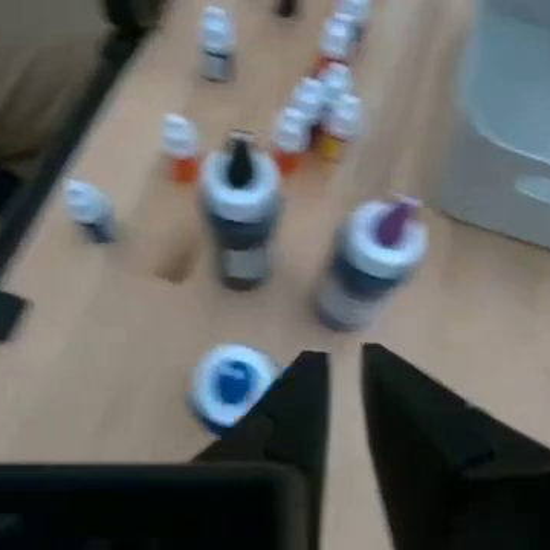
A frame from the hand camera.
Should I advise someone starting from the black-tipped bottle at column 242, row 193 to search to the left in the image for the purple-tipped bottle at column 381, row 246? No
If the black-tipped bottle at column 242, row 193 should be pushed away from the purple-tipped bottle at column 381, row 246, do the fingers go on its left or right side in the camera image? Right
